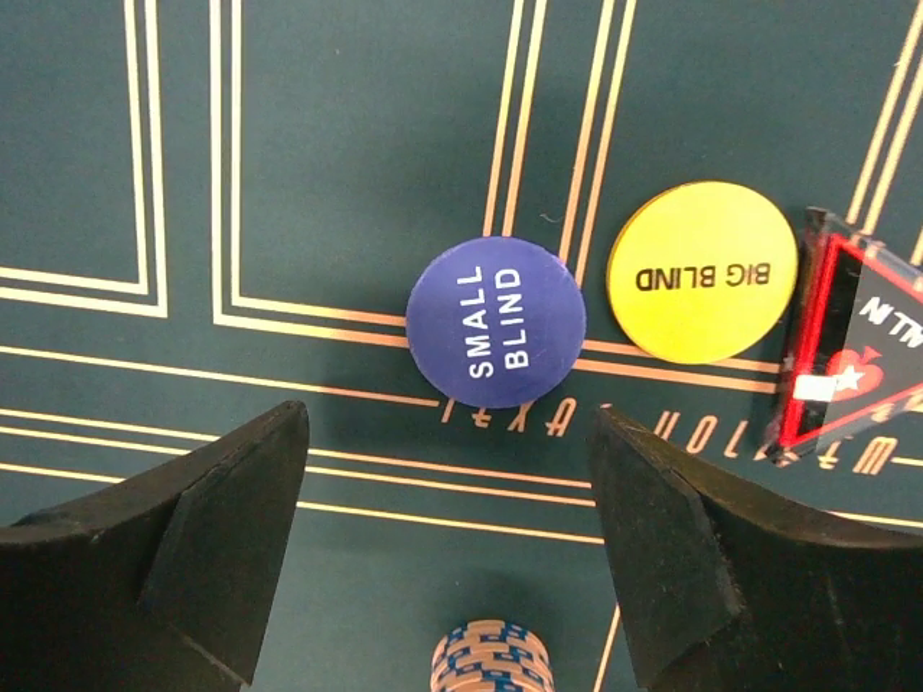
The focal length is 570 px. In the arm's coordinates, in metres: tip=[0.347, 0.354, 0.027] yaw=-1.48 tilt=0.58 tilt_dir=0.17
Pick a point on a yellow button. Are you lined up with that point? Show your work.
Yellow button: at (703, 263)
Going straight down, the gripper lands at: (449, 403)
Error right in the image ≈ 0.065 m
Error up in the image ≈ 0.039 m
Image right, in the arm's axes = (cos(yaw), sin(yaw)) = (cos(-1.48), sin(-1.48)) = (0.091, -0.996)
Image up, in the arm's axes = (-sin(yaw), cos(yaw)) = (0.996, 0.091)
Move = error right × image right + error up × image up = 0.065 × (0.091, -0.996) + 0.039 × (0.996, 0.091) = (0.045, -0.061) m
New position = tip + move = (0.347, 0.354) + (0.045, -0.061) = (0.392, 0.293) m
Length of the move = √(0.045² + (-0.061)²) = 0.076 m
Lined up (within 0.02 m)? 0.076 ≥ 0.02, so no
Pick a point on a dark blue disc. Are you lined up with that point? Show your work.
Dark blue disc: at (495, 309)
Going straight down, the gripper lands at: (449, 403)
Error right in the image ≈ 0.012 m
Error up in the image ≈ 0.027 m
Image right, in the arm's axes = (cos(yaw), sin(yaw)) = (cos(-1.48), sin(-1.48)) = (0.091, -0.996)
Image up, in the arm's axes = (-sin(yaw), cos(yaw)) = (0.996, 0.091)
Move = error right × image right + error up × image up = 0.012 × (0.091, -0.996) + 0.027 × (0.996, 0.091) = (0.028, -0.009) m
New position = tip + move = (0.347, 0.354) + (0.028, -0.009) = (0.375, 0.345) m
Length of the move = √(0.028² + (-0.009)²) = 0.029 m
Lined up (within 0.02 m)? 0.029 ≥ 0.02, so no
